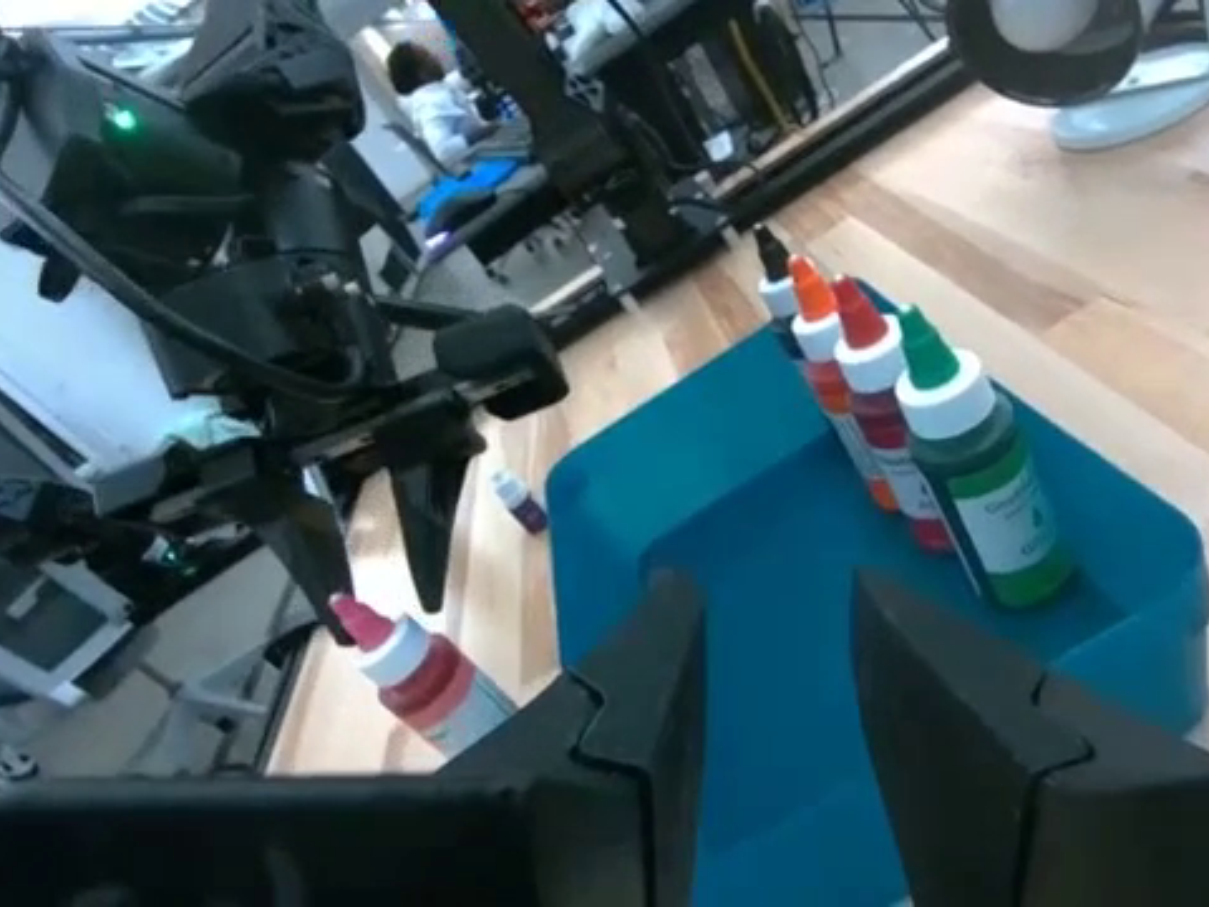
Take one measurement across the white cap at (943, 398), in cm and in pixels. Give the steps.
True size ≈ 2.6 cm
Opposite edges: (904, 417), (986, 378)
Apparent size = √((986 - 904)² + (417 - 378)²) = 91 px
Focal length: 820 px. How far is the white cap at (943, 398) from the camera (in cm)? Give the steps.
Depth = focal length × true size / apparent size = 820 × 2.6 / 91 = 23.4 cm
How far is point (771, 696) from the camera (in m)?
0.327
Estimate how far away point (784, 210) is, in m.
0.725
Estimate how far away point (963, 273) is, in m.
0.486
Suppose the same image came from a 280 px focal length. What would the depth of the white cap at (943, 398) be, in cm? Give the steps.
Depth = focal length × true size / apparent size = 280 × 2.6 / 91 = 8.0 cm
